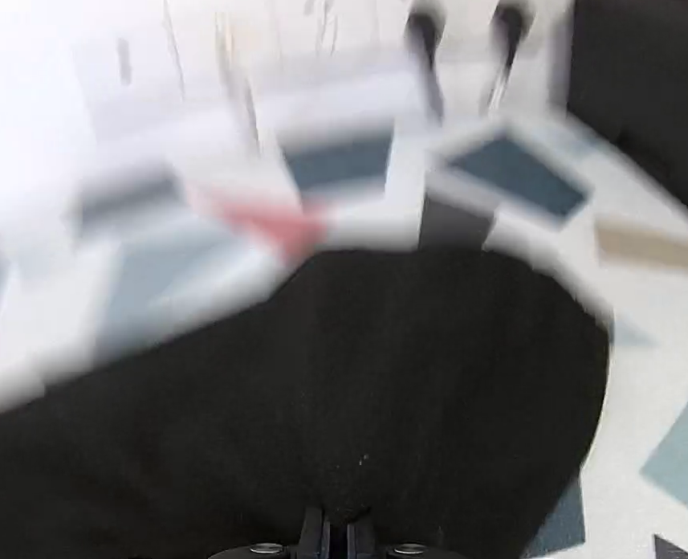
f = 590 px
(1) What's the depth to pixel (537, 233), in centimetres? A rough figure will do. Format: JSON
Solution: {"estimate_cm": 36}
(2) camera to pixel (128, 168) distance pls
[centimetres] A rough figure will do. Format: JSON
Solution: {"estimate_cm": 52}
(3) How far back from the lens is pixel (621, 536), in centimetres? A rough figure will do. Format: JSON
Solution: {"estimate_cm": 19}
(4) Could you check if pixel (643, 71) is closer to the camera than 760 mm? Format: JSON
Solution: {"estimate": true}
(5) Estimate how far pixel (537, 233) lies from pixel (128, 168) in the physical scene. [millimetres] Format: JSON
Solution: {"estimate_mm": 362}
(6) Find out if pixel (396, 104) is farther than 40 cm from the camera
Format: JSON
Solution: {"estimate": true}
